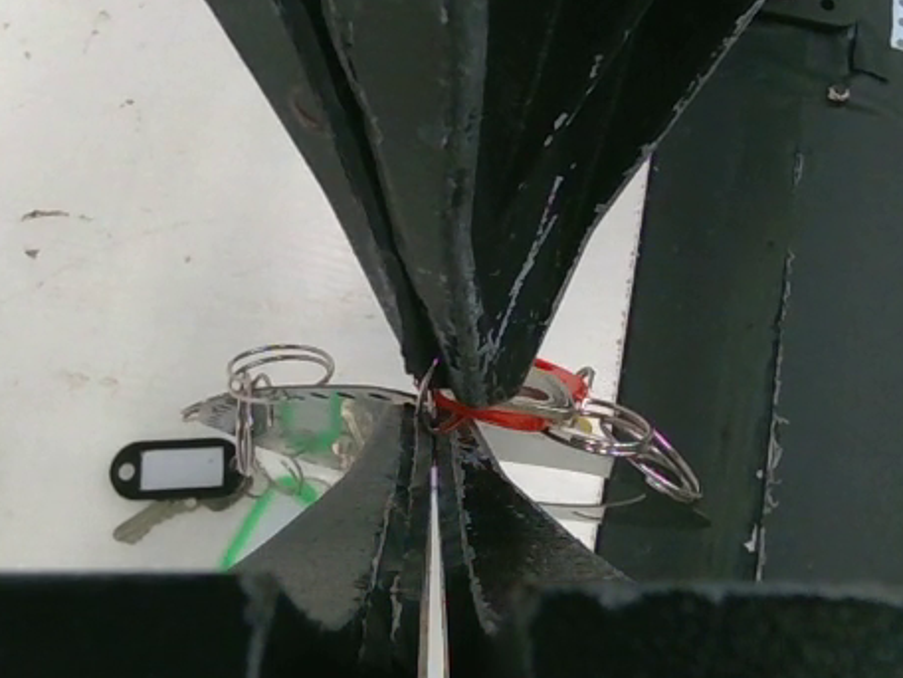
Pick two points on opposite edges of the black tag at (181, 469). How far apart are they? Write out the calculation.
Actual span ≈ 4.6 cm
Opposite edges: (109, 472), (236, 467)
Span in pixels = √((236 − 109)² + (472 − 467)²) = 127 px
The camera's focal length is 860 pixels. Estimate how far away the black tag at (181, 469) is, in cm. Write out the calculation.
Depth = focal length × actual span / span in pixels = 860 × 4.6 / 127 = 31.1 cm
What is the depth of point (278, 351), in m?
0.33
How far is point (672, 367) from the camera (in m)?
0.34
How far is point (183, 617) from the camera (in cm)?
3.3
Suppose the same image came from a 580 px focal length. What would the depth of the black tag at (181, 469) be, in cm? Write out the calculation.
Depth = focal length × actual span / span in pixels = 580 × 4.6 / 127 = 21.0 cm
